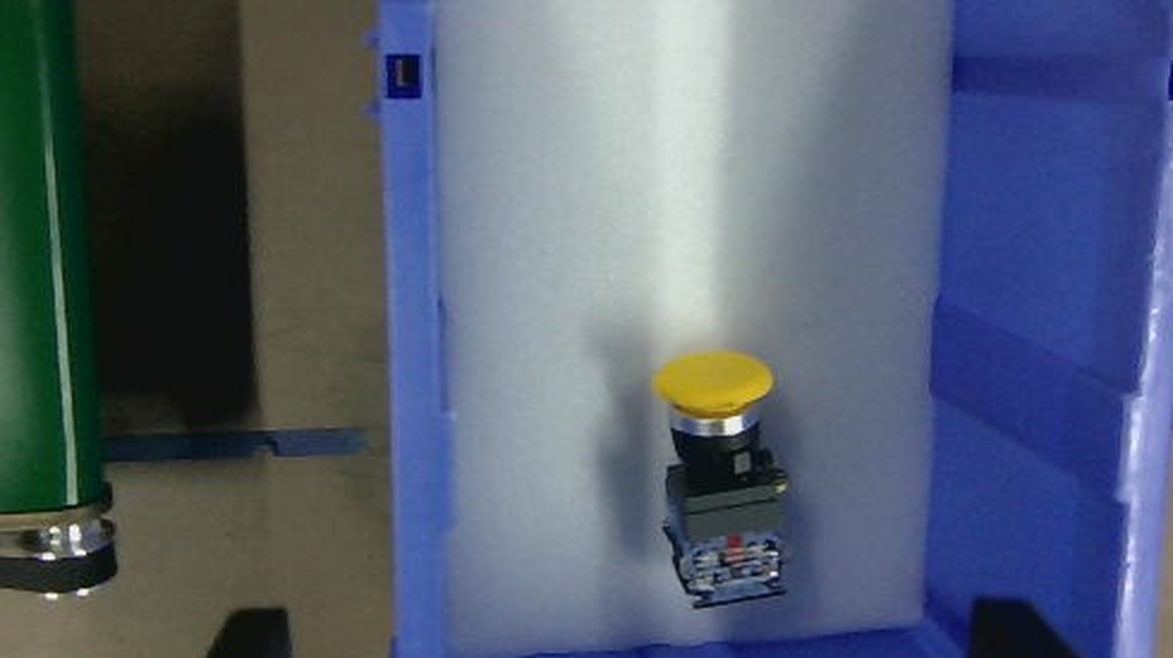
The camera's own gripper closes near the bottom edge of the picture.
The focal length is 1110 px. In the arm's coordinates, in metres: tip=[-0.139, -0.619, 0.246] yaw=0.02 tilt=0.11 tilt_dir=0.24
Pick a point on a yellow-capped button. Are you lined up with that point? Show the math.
Yellow-capped button: pixel (719, 384)
Going straight down, the gripper lands at: (509, 349)
Error right in the picture ≈ 0.066 m
Error up in the picture ≈ -0.010 m
Picture right, in the arm's axes = (cos(yaw), sin(yaw)) = (cos(0.02), sin(0.02)) = (1.000, 0.020)
Picture up, in the arm's axes = (-sin(yaw), cos(yaw)) = (-0.020, 1.000)
Move = error right * picture right + error up * picture up = 0.066 * (1.000, 0.020) + (-0.010) * (-0.020, 1.000) = (0.066, -0.009) m
New position = tip + move = (-0.139, -0.619) + (0.066, -0.009) = (-0.073, -0.628) m
Length of the move = sqrt(0.066^2 + (-0.009)^2) = 0.067 m
Lined up (within 0.02 m)? 0.067 >= 0.02, so no
